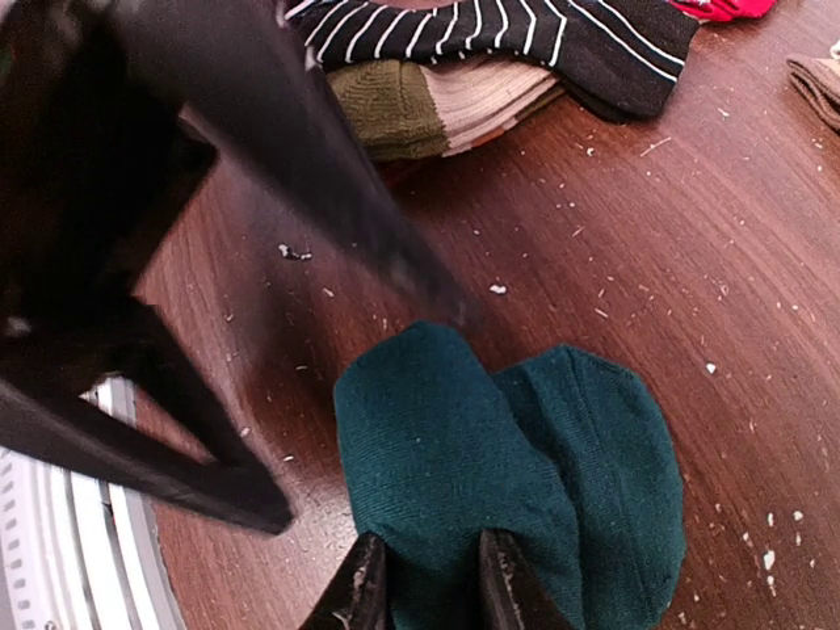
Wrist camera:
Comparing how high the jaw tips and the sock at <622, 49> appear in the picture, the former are lower.
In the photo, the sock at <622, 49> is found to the right of the gripper.
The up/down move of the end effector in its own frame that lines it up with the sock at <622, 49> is 128 mm up.
